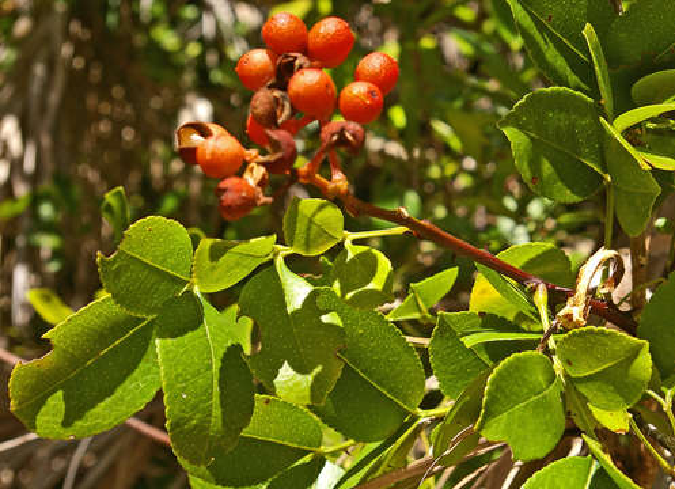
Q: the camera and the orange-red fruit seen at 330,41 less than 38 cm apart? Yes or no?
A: yes
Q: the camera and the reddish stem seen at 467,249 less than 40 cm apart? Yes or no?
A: yes
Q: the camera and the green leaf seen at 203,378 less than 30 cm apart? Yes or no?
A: yes
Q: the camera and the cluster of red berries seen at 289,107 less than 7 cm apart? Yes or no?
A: no
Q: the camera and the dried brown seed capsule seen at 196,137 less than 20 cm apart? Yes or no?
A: yes
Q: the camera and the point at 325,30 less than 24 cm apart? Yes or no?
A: yes
